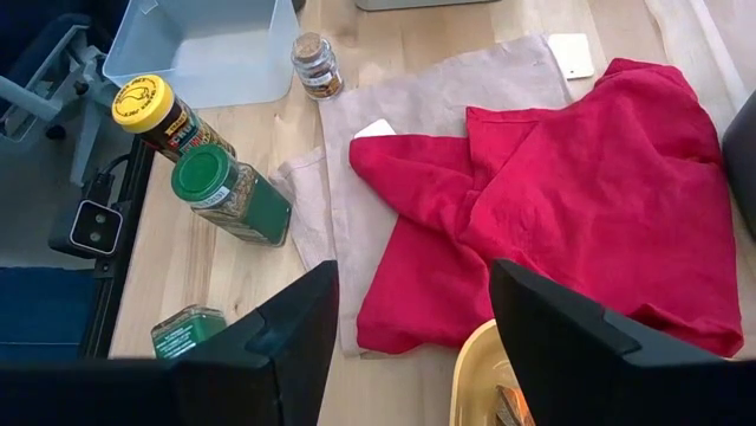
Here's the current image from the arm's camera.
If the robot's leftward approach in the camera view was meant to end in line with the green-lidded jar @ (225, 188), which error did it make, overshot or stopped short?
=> stopped short
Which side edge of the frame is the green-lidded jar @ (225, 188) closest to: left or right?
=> left
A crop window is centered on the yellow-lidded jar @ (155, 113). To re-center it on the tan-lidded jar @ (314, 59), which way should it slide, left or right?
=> right
